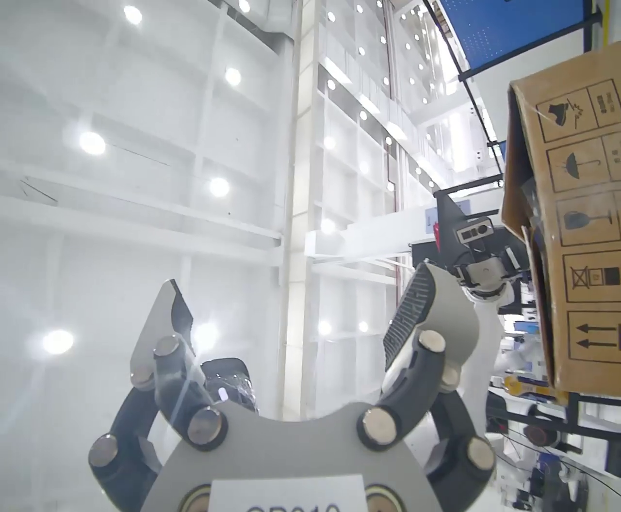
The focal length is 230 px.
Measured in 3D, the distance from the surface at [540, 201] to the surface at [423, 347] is 0.17m.
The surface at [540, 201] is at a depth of 0.16m.
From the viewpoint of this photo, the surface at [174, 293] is 0.10m away.
